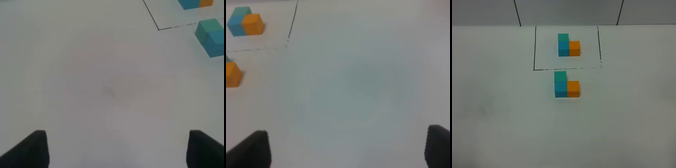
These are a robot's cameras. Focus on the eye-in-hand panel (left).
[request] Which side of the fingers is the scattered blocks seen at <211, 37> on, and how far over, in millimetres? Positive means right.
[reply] 208
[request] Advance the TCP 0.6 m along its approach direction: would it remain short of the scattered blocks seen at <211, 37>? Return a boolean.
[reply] false
